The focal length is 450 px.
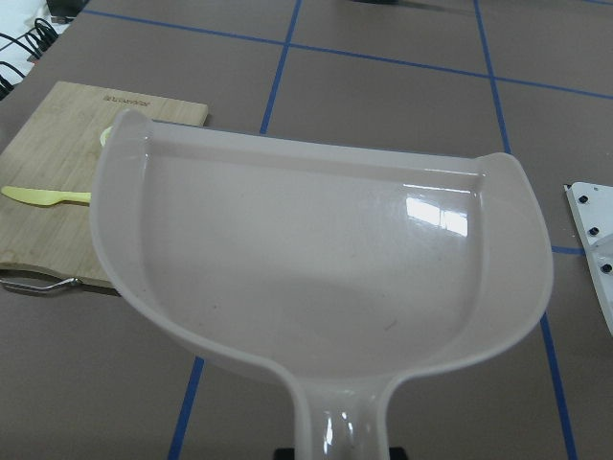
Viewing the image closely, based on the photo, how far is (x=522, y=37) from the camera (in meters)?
0.95

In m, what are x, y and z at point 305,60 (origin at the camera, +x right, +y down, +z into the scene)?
(-0.004, -0.316, 0.819)

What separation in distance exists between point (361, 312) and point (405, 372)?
0.267 feet

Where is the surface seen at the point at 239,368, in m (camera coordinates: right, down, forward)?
(-0.022, 0.045, 0.149)

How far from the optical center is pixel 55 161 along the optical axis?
0.60 m

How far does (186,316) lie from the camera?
0.21m

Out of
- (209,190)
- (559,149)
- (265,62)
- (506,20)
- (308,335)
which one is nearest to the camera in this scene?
(308,335)

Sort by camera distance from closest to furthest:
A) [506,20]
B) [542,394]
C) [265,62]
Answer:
[542,394] < [265,62] < [506,20]

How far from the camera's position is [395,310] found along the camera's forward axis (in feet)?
0.75

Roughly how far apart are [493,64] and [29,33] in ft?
3.02

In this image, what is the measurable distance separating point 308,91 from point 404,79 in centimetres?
18.6

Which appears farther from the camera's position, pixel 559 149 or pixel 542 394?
pixel 559 149

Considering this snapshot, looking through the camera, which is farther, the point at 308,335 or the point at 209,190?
the point at 209,190

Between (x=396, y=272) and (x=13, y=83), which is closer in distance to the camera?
(x=396, y=272)

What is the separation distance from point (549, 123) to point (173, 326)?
0.82m

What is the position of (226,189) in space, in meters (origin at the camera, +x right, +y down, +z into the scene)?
(-0.045, -0.024, 0.248)

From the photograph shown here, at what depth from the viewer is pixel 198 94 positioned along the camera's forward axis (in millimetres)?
732

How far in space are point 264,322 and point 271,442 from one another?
26.8cm

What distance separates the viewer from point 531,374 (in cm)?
50.3

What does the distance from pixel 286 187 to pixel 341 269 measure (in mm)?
56

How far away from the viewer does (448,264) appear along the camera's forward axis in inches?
9.51

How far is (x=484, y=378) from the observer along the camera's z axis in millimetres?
496

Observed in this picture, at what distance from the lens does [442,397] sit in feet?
1.57
